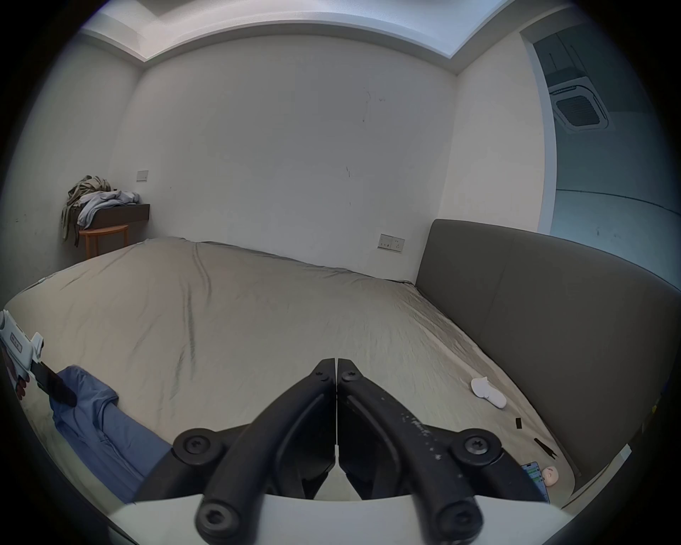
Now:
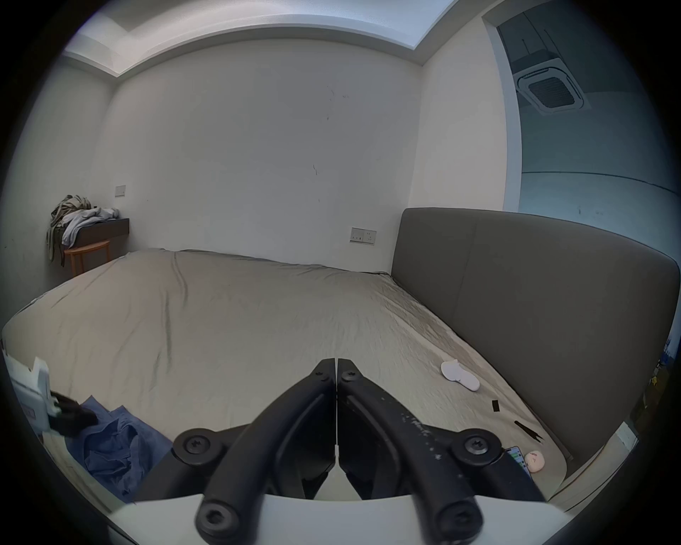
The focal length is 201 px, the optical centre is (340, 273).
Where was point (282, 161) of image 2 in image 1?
[314, 161]
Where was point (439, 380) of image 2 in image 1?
[470, 396]
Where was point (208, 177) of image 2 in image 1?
[236, 170]
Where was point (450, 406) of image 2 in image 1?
[480, 422]
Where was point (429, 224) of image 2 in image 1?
[461, 238]
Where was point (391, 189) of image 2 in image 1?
[422, 198]
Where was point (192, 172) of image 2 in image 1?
[220, 163]
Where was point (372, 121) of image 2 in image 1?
[407, 127]
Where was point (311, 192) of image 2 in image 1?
[343, 195]
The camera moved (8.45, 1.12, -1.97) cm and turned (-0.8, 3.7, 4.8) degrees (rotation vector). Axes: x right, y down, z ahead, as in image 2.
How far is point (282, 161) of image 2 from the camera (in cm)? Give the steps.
Match in image 1: (314, 161)
Lens distortion: too large to triangulate
Depth: about 115.7 cm
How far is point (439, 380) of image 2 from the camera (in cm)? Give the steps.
Match in image 1: (470, 396)
Lens distortion: too large to triangulate
Depth: about 46.3 cm
